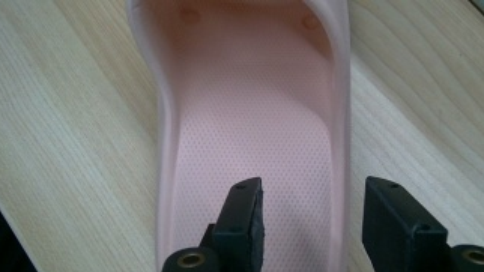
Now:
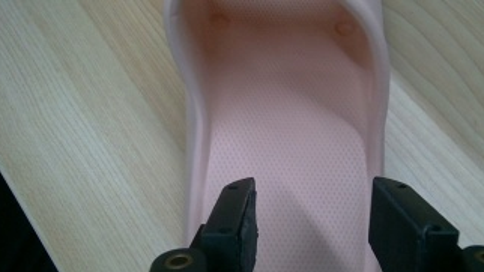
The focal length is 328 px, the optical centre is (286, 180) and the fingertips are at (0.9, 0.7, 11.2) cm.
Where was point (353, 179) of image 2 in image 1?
[321, 169]
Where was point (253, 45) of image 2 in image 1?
[222, 39]
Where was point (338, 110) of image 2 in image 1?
[305, 101]
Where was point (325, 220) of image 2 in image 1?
[293, 209]
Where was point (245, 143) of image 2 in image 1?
[215, 133]
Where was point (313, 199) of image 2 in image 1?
[282, 189]
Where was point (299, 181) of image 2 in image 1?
[269, 170]
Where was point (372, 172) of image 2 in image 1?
[336, 159]
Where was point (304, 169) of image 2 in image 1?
[273, 158]
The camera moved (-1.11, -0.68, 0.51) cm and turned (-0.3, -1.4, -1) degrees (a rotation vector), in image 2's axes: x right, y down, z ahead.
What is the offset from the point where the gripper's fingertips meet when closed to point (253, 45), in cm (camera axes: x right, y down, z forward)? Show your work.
Match in image 1: (222, 39)
Lens distortion: small
Without the rotation = (222, 39) rotated by (0.3, 1.4, 1) degrees = (233, 37)
Disparity in x = 233 - 253 = -20 px
Pixels from centre = 233 - 286 = -53 px
Depth = (focal length * move right - pixels from centre * move ahead) / disparity = (328 * (-1.11) - (-53) * 0.51) / (-20) = (-364.08 - (-27.03)) / (-20) = -337.05 / (-20) = 16.9 cm
Right of the camera = (x - centre x) * depth / focal length = (253 - 286) * 16.9 / 328 = -1.7 cm
Down from the camera = (y - centre y) * depth / focal length = (45 - 180) * 16.9 / 328 = -7.0 cm
Offset = (right, down, depth) - fingertips = (-1.7, -7.0, 16.9) - (0.9, 0.7, 11.2) = (-2.6, -7.7, 5.7) cm
Between the fingers? no
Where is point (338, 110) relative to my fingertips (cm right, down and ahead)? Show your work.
Match in image 1: (305, 101)
Lens distortion: small
Without the rotation = (305, 101) rotated by (0.3, 1.4, 1) degrees = (314, 99)
Disparity in x = 314 - 338 = -24 px
Pixels from centre = 314 - 286 = 28 px
Depth = (focal length * move right - pixels from centre * move ahead) / disparity = (328 * (-1.11) - 28 * 0.51) / (-24) = (-364.08 - 14.28) / (-24) = -378.36 / (-24) = 15.8 cm
Right of the camera = (x - centre x) * depth / focal length = (338 - 286) * 15.8 / 328 = 2.5 cm
Down from the camera = (y - centre y) * depth / focal length = (110 - 180) * 15.8 / 328 = -3.4 cm
Offset = (right, down, depth) - fingertips = (2.5, -3.4, 15.8) - (0.9, 0.7, 11.2) = (1.6, -4.1, 4.6) cm
Between the fingers? no
